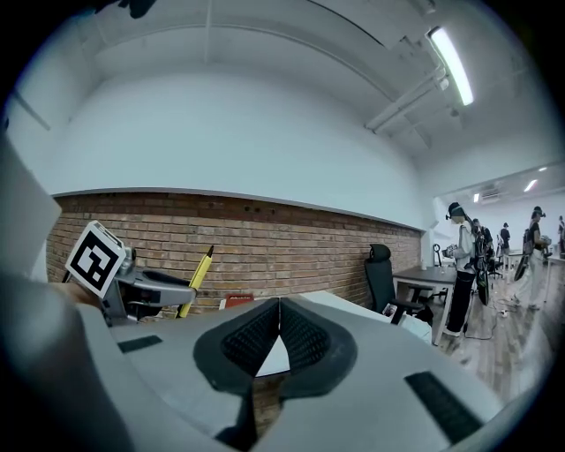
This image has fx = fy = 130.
From the viewpoint of this photo, the spot at pixel (341, 262) is 110.8 centimeters away.
The picture puts the spot at pixel (180, 267) at a depth of 69.8 centimeters.
The z-distance from the camera to the spot at pixel (191, 179) is 67.1 centimeters.
In this image, the depth of the spot at pixel (341, 242) is roughly 113.2 centimeters.
The camera's distance to the spot at pixel (359, 265) is greater than its distance to the spot at pixel (174, 252) by 48.4 centimeters.
The distance from the camera to the spot at pixel (370, 267) is 101.3 centimeters.
